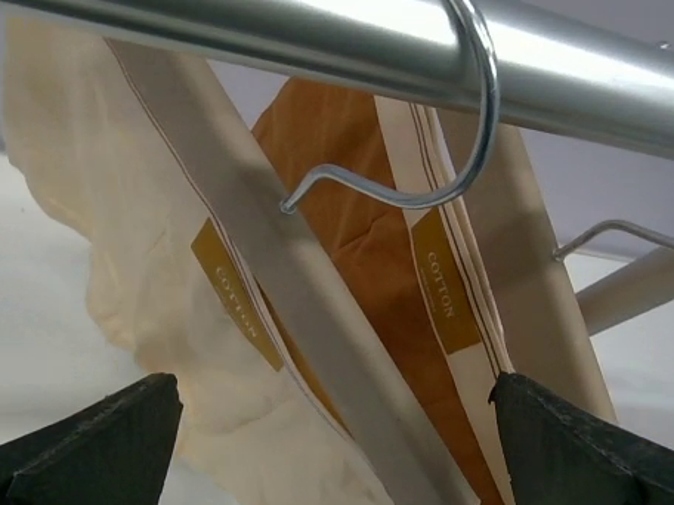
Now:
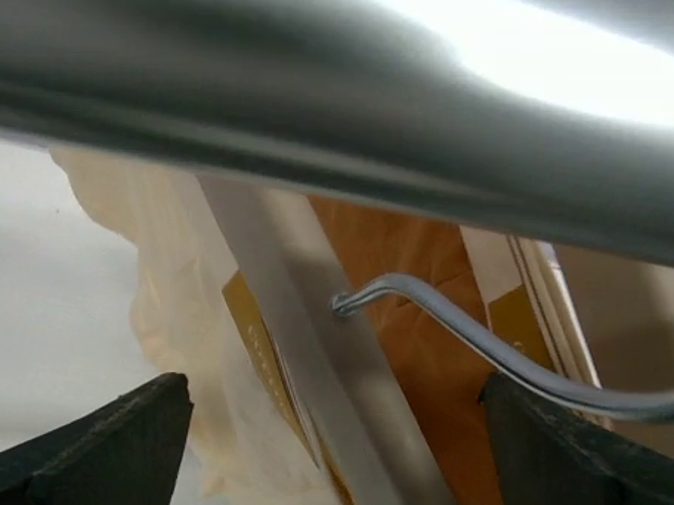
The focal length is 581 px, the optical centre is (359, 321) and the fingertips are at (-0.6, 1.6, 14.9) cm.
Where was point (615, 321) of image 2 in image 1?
[493, 219]
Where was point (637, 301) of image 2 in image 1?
[506, 199]
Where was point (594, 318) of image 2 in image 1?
[480, 218]
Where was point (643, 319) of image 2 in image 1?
[511, 215]
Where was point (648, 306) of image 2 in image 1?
[512, 202]
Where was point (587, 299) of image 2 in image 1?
[474, 203]
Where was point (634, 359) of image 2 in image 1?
[507, 252]
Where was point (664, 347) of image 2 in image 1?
[526, 239]
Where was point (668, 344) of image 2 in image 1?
[529, 235]
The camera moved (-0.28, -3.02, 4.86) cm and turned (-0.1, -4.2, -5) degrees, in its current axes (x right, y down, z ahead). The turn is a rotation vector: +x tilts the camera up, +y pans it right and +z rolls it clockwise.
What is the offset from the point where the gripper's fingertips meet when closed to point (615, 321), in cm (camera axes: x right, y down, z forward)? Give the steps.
Match in image 1: (493, 219)
Lens distortion: small
Without the rotation = (493, 219) rotated by (0.1, 4.2, 5) degrees = (547, 230)
Parallax in y = 230 - 321 = -91 px
Pixels from centre = 230 - 321 = -91 px
Depth = (focal length × move down - pixels from centre × move ahead) / parallax = (581 × (-3.02) - (-91) × 4.86) / (-91) = (-1754.62 - (-442.26)) / (-91) = -1312.36 / (-91) = 14.4 cm
Right of the camera = (x - centre x) × depth / focal length = (615 - 359) × 14.4 / 581 = 6.3 cm
Down from the camera = (y - centre y) × depth / focal length = (321 - 321) × 14.4 / 581 = 0.0 cm
From the fingertips = (right, down, depth) - fingertips = (6.3, 0.0, 14.4) - (-0.6, 1.6, 14.9) = (6.9, -1.6, -0.5) cm
Would closing now pinch that exact spot? no
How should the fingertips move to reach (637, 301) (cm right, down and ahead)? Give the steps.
Match in image 1: (506, 199)
Lens distortion: small
Without the rotation = (506, 199) rotated by (0.1, 4.2, 5) degrees = (563, 211)
Parallax in y = 211 - 301 = -90 px
Pixels from centre = 211 - 321 = -110 px
Depth = (focal length × move down - pixels from centre × move ahead) / parallax = (581 × (-3.02) - (-110) × 4.86) / (-90) = (-1754.62 - (-534.6)) / (-90) = -1220.02 / (-90) = 13.6 cm
Right of the camera = (x - centre x) × depth / focal length = (637 - 359) × 13.6 / 581 = 6.5 cm
Down from the camera = (y - centre y) × depth / focal length = (301 - 321) × 13.6 / 581 = -0.5 cm
From the fingertips = (right, down, depth) - fingertips = (6.5, -0.5, 13.6) - (-0.6, 1.6, 14.9) = (7.1, -2.1, -1.3) cm
Would closing now pinch that exact spot? no
